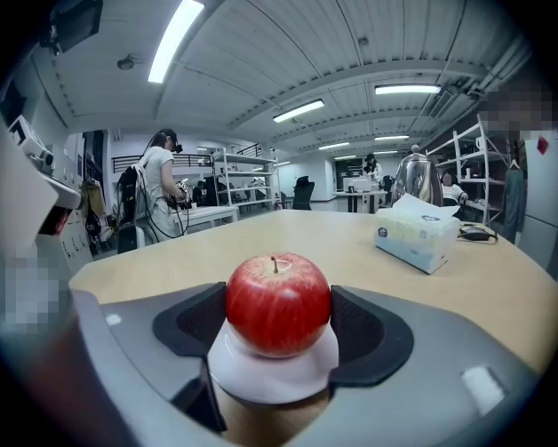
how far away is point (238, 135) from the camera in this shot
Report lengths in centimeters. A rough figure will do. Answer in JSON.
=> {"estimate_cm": 348}
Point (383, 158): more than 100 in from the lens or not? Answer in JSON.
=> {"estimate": true}
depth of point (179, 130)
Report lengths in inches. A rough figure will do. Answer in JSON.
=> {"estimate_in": 92}
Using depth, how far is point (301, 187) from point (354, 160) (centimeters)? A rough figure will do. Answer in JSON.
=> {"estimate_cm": 370}
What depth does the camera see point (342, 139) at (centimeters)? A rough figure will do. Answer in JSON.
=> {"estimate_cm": 450}
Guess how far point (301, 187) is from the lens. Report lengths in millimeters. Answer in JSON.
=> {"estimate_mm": 2472}
